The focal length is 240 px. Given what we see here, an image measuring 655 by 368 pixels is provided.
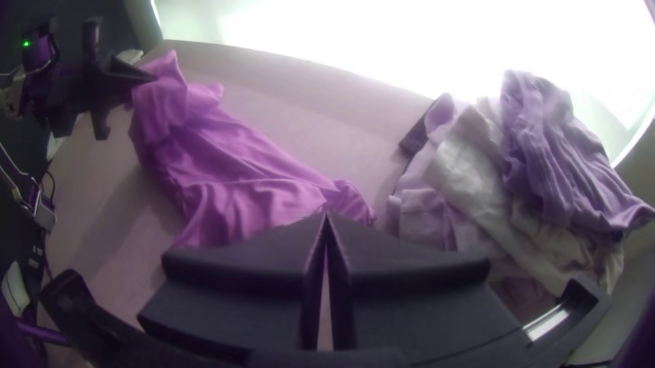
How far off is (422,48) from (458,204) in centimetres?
38.7

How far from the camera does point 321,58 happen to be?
0.459 metres

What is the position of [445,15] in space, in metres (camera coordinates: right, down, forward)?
(0.227, -0.274, 0.353)

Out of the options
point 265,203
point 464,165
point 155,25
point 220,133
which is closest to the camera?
point 464,165

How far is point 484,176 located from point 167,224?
1.234 ft

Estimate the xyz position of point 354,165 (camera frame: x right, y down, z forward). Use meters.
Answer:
(0.034, 0.012, 0.307)

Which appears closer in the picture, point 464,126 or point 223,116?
point 464,126

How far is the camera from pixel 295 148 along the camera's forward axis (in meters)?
0.326

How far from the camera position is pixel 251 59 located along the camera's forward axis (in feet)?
1.550

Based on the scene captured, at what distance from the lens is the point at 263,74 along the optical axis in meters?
0.433

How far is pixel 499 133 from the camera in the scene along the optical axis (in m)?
0.177

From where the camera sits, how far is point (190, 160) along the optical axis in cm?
29.0

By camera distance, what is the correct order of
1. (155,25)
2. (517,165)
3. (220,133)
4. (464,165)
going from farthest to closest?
(155,25) > (220,133) > (464,165) > (517,165)

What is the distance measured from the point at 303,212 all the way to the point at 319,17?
47.5cm

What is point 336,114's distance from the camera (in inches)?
14.19

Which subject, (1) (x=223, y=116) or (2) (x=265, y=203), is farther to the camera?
(1) (x=223, y=116)

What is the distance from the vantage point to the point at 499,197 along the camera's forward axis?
0.520 ft

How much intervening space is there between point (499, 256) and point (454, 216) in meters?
0.061

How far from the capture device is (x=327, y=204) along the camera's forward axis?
245 mm

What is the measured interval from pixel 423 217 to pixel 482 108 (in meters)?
0.123

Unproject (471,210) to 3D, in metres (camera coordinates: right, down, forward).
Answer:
(0.117, 0.045, 0.161)

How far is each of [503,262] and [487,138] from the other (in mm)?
118

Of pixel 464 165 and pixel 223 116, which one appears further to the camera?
pixel 223 116
